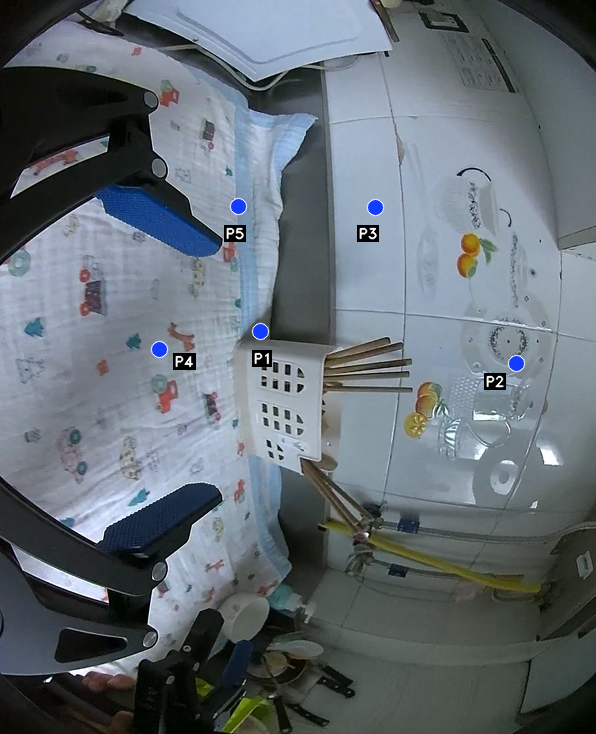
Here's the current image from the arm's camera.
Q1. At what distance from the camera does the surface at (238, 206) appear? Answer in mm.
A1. 353mm

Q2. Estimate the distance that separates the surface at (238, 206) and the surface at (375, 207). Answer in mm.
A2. 200mm

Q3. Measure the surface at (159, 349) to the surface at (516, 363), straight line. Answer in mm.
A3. 473mm

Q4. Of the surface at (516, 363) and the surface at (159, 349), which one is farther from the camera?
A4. the surface at (516, 363)

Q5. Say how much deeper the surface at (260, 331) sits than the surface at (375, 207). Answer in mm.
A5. 81mm

